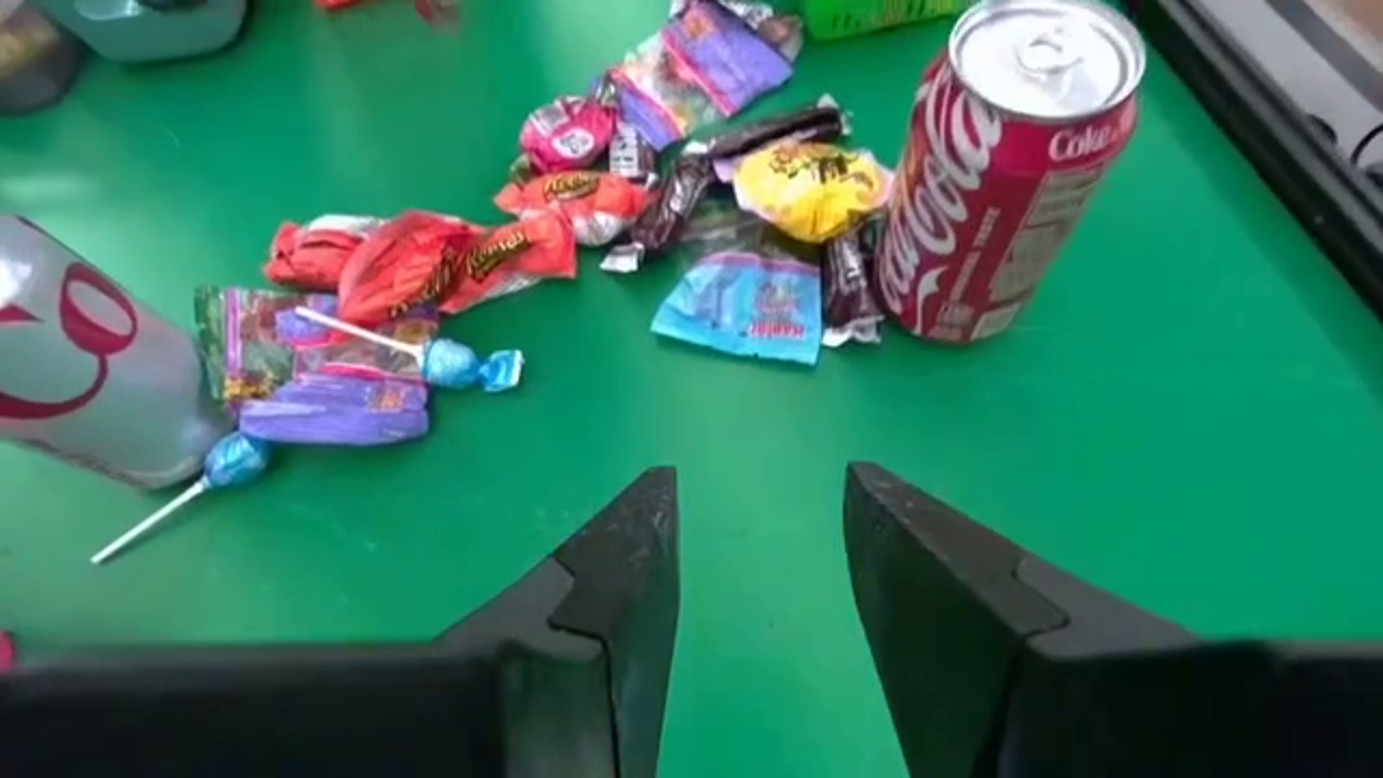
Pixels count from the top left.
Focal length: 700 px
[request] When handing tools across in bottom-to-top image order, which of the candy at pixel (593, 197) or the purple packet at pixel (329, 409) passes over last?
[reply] the candy
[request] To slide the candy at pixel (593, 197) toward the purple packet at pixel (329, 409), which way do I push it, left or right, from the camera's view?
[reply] left
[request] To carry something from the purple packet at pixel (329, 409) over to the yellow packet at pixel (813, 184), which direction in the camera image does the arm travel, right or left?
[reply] right
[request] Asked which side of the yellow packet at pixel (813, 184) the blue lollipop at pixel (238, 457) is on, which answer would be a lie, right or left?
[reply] right
